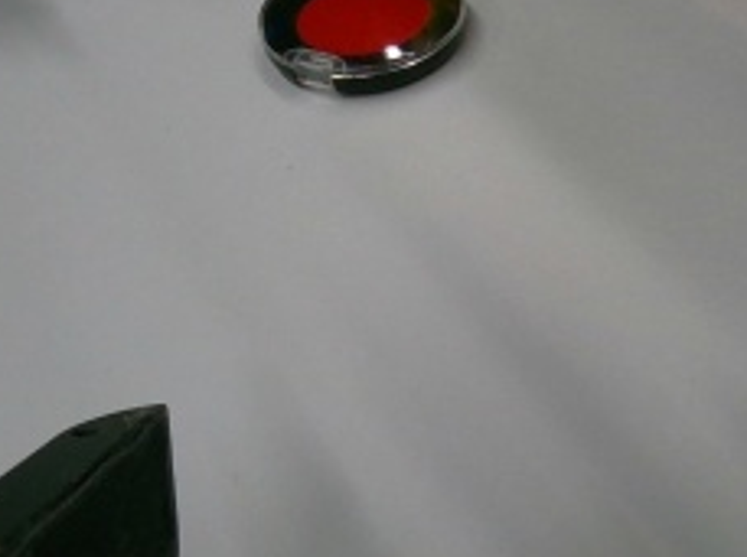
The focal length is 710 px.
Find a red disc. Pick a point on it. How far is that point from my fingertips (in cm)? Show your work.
Where the fingertips would meet: pixel (488, 432), depth ≈ 11.2 cm
Red disc: pixel (353, 30), depth ≈ 20.4 cm
Forward = object depth - fingertip depth = 20.4 - 11.2 = 9.2 cm
Right of the fingertips ≈ -3.1 cm
Down from the fingertips ≈ -10.9 cm
Total distance = √(forward² + right² + down²) = √(9.2² + (-3.1)² + (-10.9)²) = 14.6 cm
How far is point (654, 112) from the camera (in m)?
0.187
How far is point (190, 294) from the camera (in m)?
0.166
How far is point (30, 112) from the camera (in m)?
0.208
